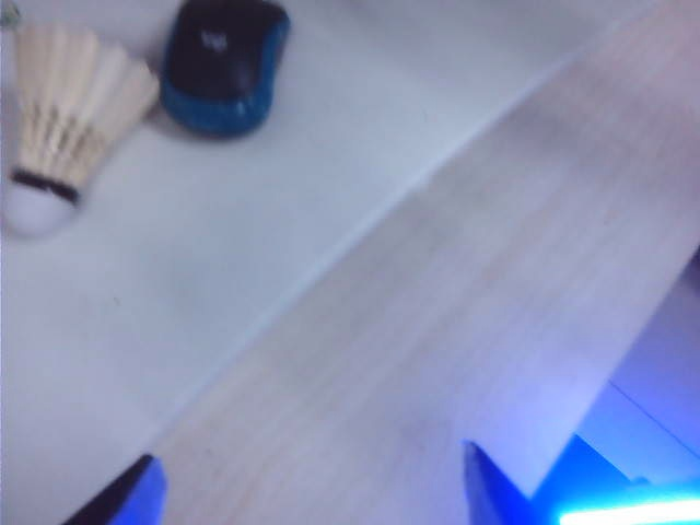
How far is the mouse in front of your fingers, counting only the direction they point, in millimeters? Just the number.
188
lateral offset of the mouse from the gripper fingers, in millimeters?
56 to the left
